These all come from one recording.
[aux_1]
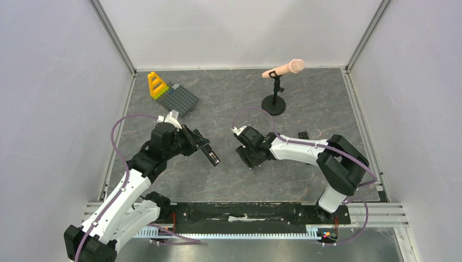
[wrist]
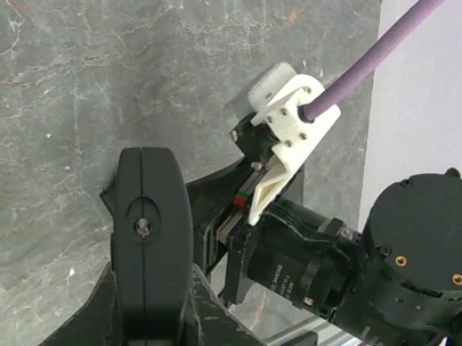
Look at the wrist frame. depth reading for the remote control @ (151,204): 8.6 cm
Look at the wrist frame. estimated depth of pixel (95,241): 34.5 cm
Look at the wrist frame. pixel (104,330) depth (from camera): 9.0 cm
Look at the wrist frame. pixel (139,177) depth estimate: 8.7 cm
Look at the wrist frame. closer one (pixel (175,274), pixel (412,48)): pixel (175,274)
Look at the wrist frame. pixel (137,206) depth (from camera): 8.6 cm
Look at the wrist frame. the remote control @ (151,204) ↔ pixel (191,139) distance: 34.6 cm
